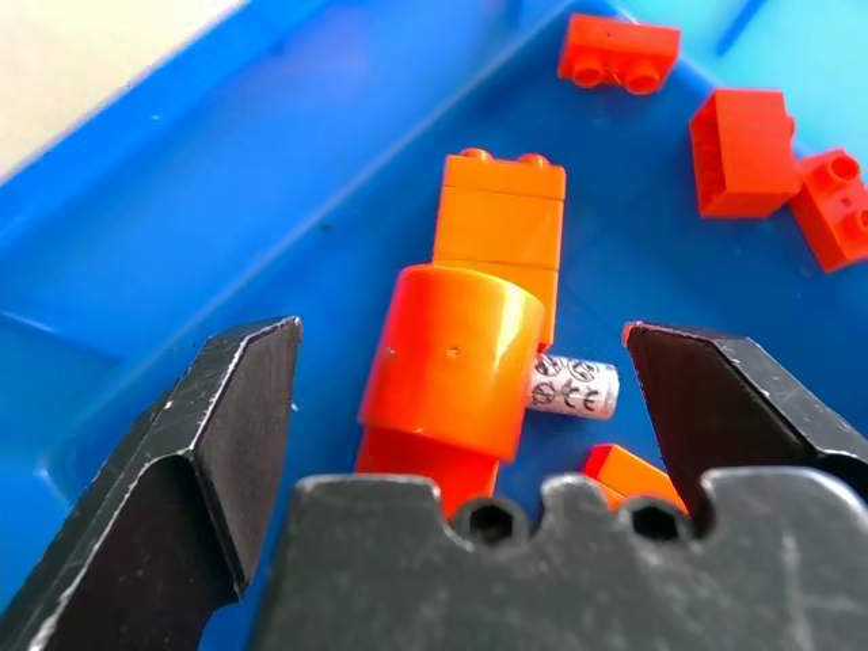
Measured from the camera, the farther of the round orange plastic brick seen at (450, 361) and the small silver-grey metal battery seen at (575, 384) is the small silver-grey metal battery.
